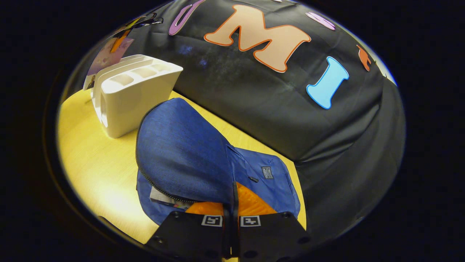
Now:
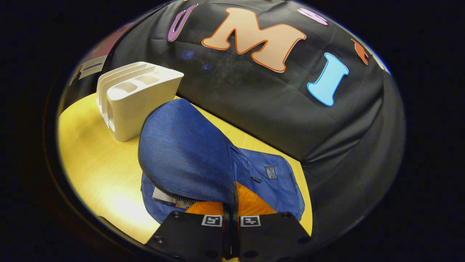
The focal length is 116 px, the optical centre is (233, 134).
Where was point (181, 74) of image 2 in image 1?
[180, 68]
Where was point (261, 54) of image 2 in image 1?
[263, 52]
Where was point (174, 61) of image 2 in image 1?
[173, 55]
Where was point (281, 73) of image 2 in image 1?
[282, 73]
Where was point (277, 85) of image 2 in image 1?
[276, 85]
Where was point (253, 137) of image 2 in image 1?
[249, 136]
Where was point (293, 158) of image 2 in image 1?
[288, 159]
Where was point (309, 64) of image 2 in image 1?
[310, 66]
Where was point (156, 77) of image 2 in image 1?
[153, 70]
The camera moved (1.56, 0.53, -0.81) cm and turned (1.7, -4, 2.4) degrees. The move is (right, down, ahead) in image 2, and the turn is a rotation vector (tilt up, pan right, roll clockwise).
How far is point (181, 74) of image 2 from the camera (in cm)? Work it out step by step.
Match in image 1: (180, 68)
Lens distortion: too large to triangulate
Depth by eye ≈ 26.9 cm
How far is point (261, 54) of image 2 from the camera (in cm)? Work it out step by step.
Match in image 1: (263, 52)
Lens distortion: too large to triangulate
Depth by eye ≈ 33.4 cm
